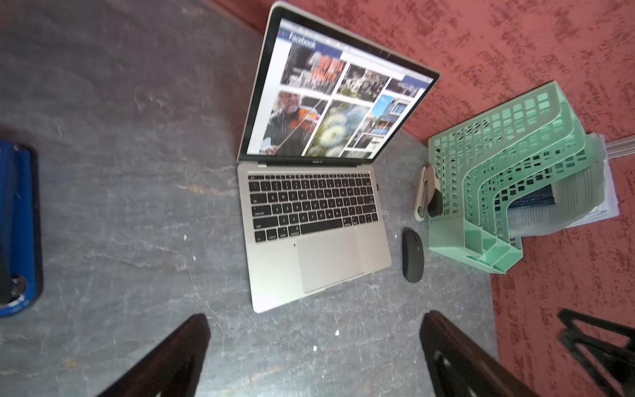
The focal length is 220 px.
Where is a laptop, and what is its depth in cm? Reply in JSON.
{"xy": [338, 93], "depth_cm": 32.1}
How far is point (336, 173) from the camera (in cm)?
45.5
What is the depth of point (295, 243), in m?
0.38
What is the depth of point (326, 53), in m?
0.27
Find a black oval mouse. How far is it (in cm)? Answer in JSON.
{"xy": [413, 247], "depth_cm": 51.6}
